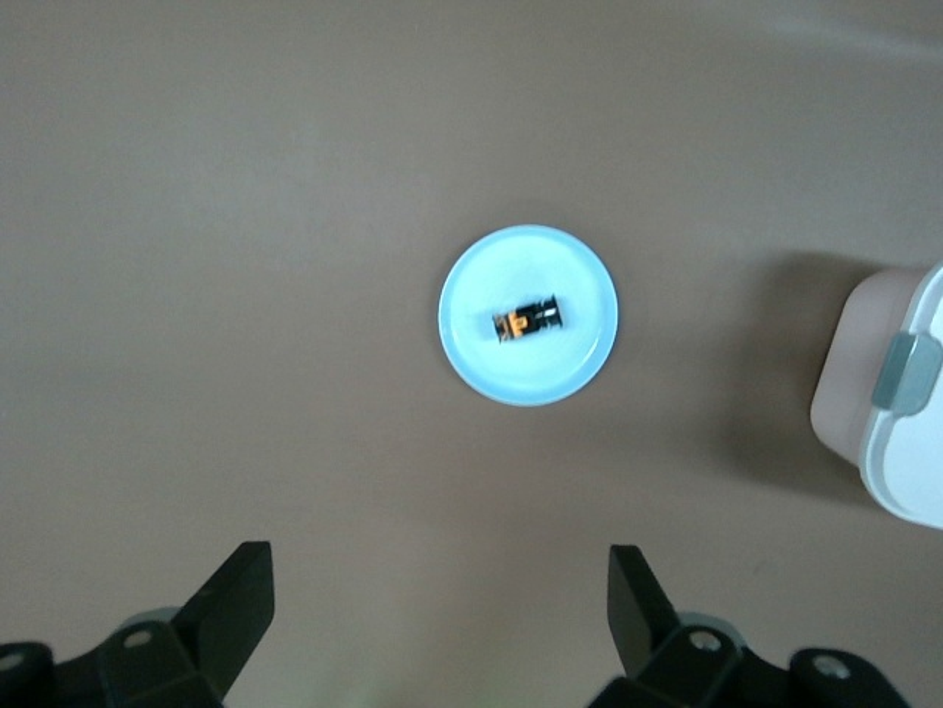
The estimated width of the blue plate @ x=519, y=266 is 7.2 inches.
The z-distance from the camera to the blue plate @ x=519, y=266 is 23.5 inches.
